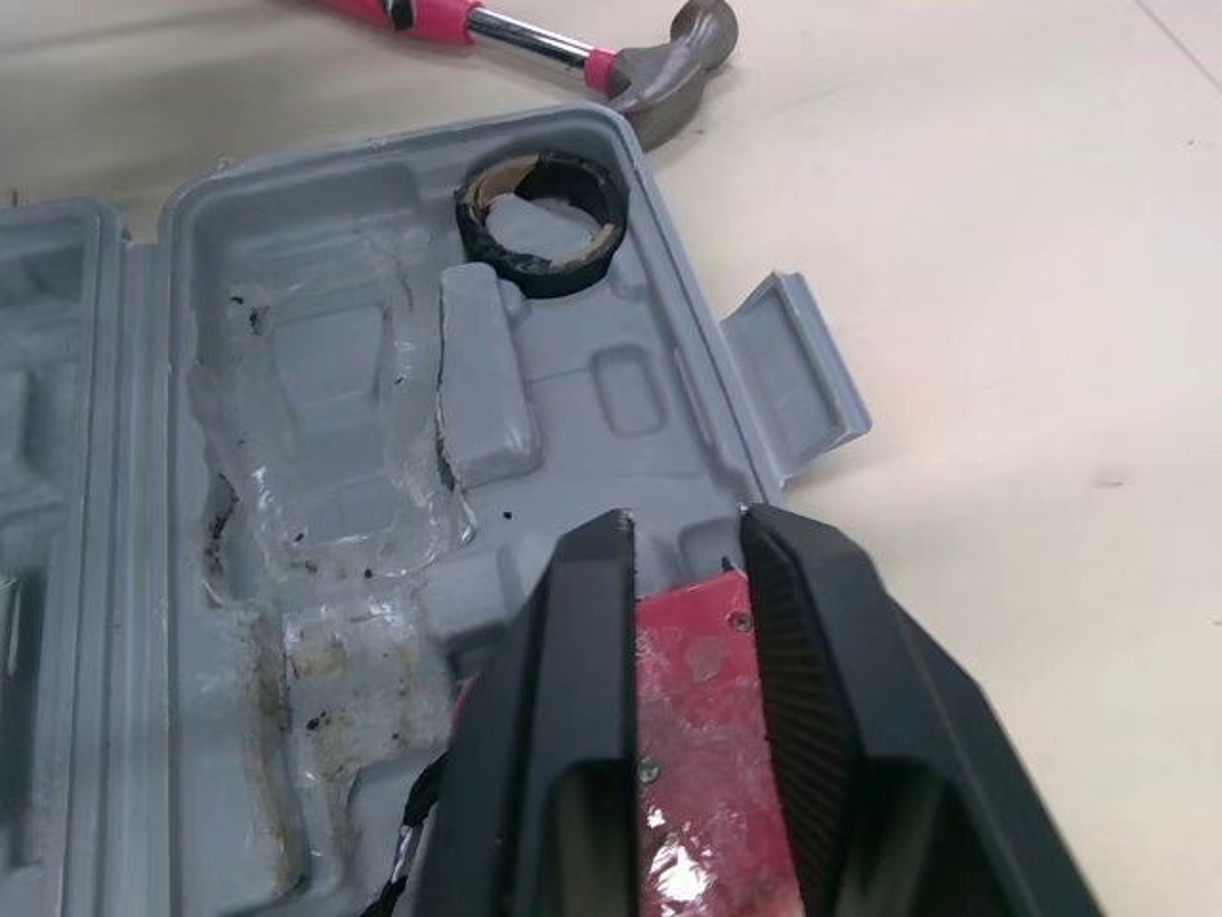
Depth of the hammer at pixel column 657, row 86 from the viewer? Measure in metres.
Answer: Close to 0.216 m.
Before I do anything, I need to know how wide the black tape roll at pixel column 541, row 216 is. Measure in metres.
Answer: Roughly 0.042 m.
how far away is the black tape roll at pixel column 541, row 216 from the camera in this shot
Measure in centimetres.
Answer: It's 19.9 cm away.
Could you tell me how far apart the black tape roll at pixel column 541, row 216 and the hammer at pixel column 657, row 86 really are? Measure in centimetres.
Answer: Just about 5.7 cm.
